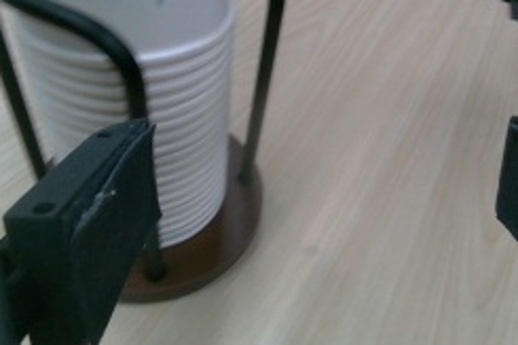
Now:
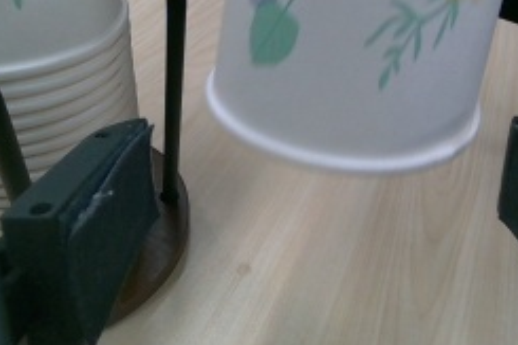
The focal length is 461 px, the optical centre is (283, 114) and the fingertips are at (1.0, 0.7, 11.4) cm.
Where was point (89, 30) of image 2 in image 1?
[208, 26]
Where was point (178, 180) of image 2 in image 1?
[254, 165]
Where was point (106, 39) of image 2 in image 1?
[218, 35]
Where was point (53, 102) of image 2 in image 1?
[176, 87]
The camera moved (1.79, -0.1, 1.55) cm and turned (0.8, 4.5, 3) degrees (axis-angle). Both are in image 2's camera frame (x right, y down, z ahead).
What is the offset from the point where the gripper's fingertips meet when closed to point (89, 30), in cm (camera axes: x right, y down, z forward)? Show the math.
Same point in image 1: (208, 26)
Lens distortion: small
Without the rotation = (208, 26) rotated by (-0.8, -4.5, -3) degrees = (166, 36)
Shift in x = 166 - 89 = 77 px
Pixels from centre = 166 - 283 = -117 px
Depth = (focal length * move right - pixels from centre * move ahead) / shift = (461 * 1.79 - (-117) * 1.55) / 77 = (825.19 - (-181.35)) / 77 = 1006.54 / 77 = 13.1 cm
Right of the camera = (x - centre x) * depth / focal length = (89 - 283) * 13.1 / 461 = -5.5 cm
Down from the camera = (y - centre y) * depth / focal length = (30 - 114) * 13.1 / 461 = -2.4 cm
From the fingertips = (right, down, depth) - fingertips = (-5.5, -2.4, 13.1) - (1.0, 0.7, 11.4) = (-6.5, -3.1, 1.7) cm
Between the fingers? no
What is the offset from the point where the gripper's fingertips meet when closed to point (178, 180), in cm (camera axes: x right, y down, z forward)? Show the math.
Same point in image 1: (254, 165)
Lens distortion: small
Without the rotation = (254, 165) rotated by (-0.8, -4.5, -3) degrees = (220, 174)
Shift in x = 220 - 178 = 42 px
Pixels from centre = 220 - 283 = -63 px
Depth = (focal length * move right - pixels from centre * move ahead) / shift = (461 * 1.79 - (-63) * 1.55) / 42 = (825.19 - (-97.65)) / 42 = 922.84 / 42 = 22.0 cm
Right of the camera = (x - centre x) * depth / focal length = (178 - 283) * 22.0 / 461 = -5.0 cm
Down from the camera = (y - centre y) * depth / focal length = (180 - 114) * 22.0 / 461 = 3.1 cm
From the fingertips = (right, down, depth) - fingertips = (-5.0, 3.1, 22.0) - (1.0, 0.7, 11.4) = (-6.0, 2.4, 10.6) cm
Between the fingers? no
